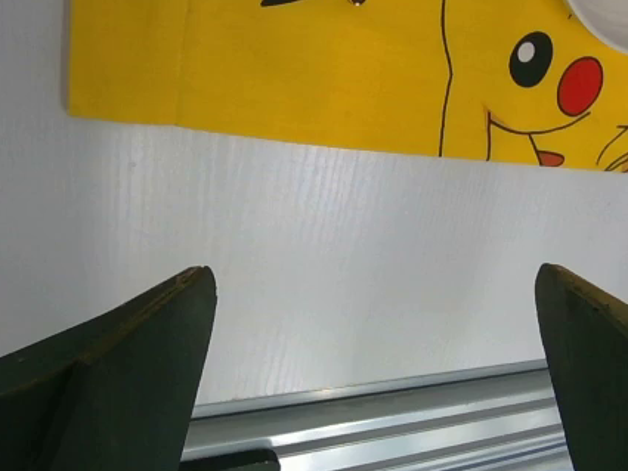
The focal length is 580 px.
- I'm trying to tell which is farther from the camera, the point at <8, 43> or the point at <319, 298>.
- The point at <319, 298> is deeper.
- Would the point at <606, 19> be more than 50 cm from the camera in this shot? Answer yes or no.
- no
- Farther one, the point at <594, 440> or the point at <340, 141>?
- It would be the point at <340, 141>.
- I'm checking: the point at <104, 109> further than 41 cm from the camera? Answer yes or no.
- no
